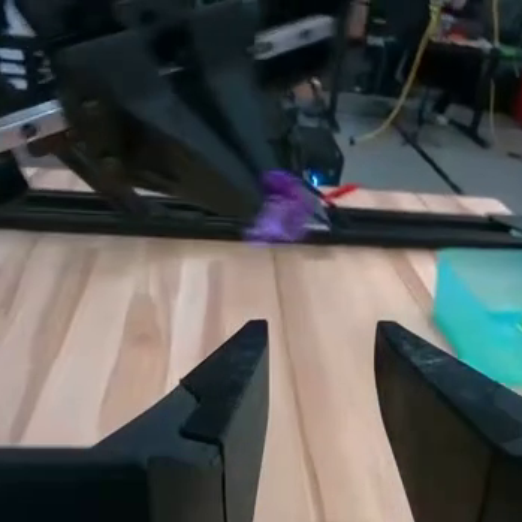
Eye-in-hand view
hand move to the purple trinket near <283, 208>: 1 cm to the left, 2 cm up, 5 cm forward
